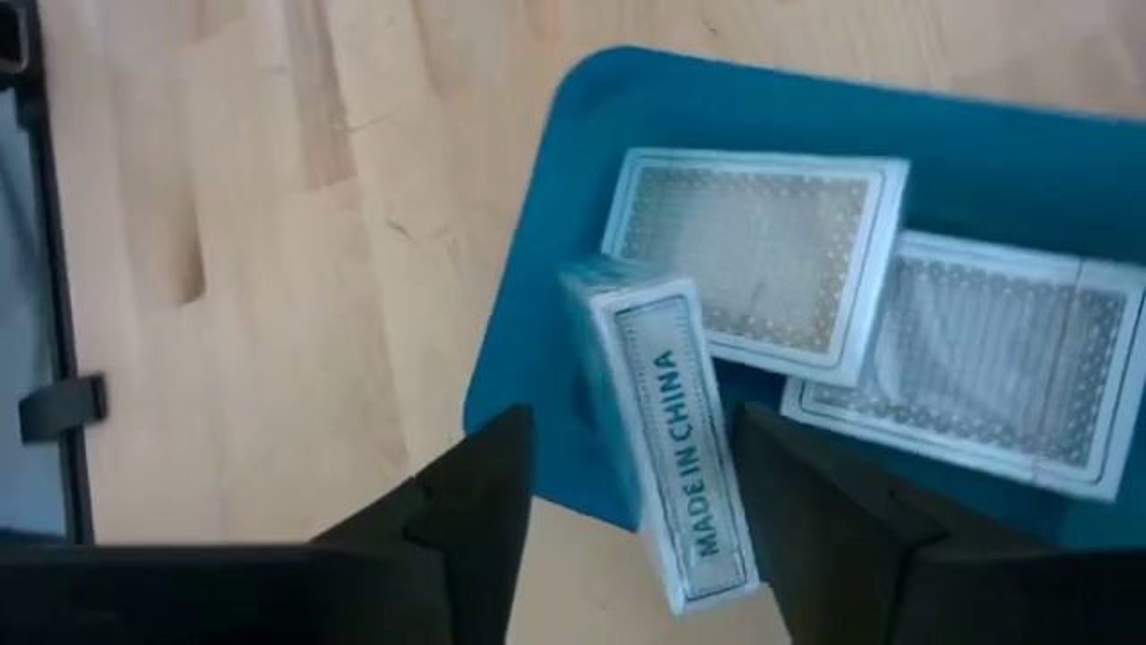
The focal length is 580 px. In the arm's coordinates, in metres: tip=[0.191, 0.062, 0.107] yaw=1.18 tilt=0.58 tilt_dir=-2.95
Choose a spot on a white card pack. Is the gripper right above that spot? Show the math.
White card pack: at (661, 421)
Spot straight below the gripper: (631, 424)
Error right in the picture: about 0.006 m
Error up in the picture: about 0.001 m
Picture right, in the arm's axes = (cos(yaw), sin(yaw)) = (cos(1.18), sin(1.18)) = (0.381, 0.925)
Picture up, in the arm's axes = (-sin(yaw), cos(yaw)) = (-0.925, 0.381)
Move = error right * picture right + error up * picture up = 0.006 * (0.381, 0.925) + 0.001 * (-0.925, 0.381) = (0.001, 0.006) m
Goal = tip + move = (0.191, 0.062) + (0.001, 0.006) = (0.192, 0.068) m
Distance to move = sqrt(0.001^2 + 0.006^2) = 0.006 m
Lined up (within 0.02 m)? 0.006 < 0.02, so yes
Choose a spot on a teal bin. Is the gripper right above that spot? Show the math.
Teal bin: at (536, 359)
Spot straight below the gripper: (631, 424)
Error right in the picture: about -0.042 m
Error up in the picture: about 0.016 m
Picture right, in the arm's axes = (cos(yaw), sin(yaw)) = (cos(1.18), sin(1.18)) = (0.381, 0.925)
Picture up, in the arm's axes = (-sin(yaw), cos(yaw)) = (-0.925, 0.381)
Move = error right * picture right + error up * picture up = -0.042 * (0.381, 0.925) + 0.016 * (-0.925, 0.381) = (-0.031, -0.033) m
Goal = tip + move = (0.191, 0.062) + (-0.031, -0.033) = (0.160, 0.029) m
Distance to move = sqrt((-0.031)^2 + (-0.033)^2) = 0.045 m
Lined up (within 0.02 m)? 0.045 >= 0.02, so no
